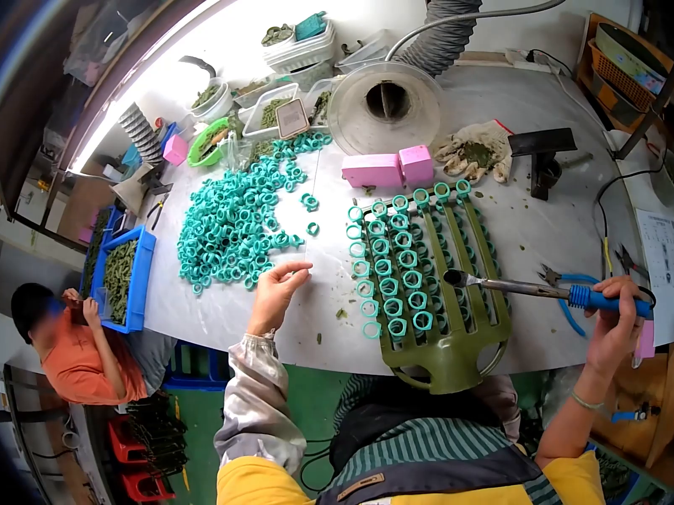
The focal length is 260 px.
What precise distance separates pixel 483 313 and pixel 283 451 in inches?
13.93

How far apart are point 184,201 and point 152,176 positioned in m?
0.25

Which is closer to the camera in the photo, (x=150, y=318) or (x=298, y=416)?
(x=150, y=318)

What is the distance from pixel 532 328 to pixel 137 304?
105.7cm

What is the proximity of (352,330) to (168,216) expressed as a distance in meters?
0.80

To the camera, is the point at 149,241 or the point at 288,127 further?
the point at 149,241

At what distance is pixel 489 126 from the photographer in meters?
0.45

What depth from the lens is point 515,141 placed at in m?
0.38

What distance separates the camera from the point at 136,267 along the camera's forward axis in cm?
69.1

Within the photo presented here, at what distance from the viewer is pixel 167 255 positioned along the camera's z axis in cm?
73.1

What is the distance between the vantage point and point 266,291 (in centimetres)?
40.9

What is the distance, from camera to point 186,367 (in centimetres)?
145.4

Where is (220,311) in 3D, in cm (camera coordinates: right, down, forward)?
(-28.0, 13.7, 56.3)

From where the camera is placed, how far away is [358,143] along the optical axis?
1.616 feet

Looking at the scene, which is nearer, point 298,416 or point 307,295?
point 307,295

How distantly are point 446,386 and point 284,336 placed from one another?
0.32 meters

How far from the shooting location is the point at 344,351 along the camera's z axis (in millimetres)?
430

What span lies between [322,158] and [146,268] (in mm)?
718

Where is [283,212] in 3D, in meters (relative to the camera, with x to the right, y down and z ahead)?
(-0.124, -0.092, 0.583)

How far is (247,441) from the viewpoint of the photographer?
10.65 inches

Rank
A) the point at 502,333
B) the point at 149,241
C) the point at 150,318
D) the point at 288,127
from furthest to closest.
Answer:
1. the point at 149,241
2. the point at 150,318
3. the point at 288,127
4. the point at 502,333

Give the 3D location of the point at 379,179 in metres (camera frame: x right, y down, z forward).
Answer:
(0.084, -0.147, 0.502)

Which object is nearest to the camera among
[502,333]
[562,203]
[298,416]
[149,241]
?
[502,333]
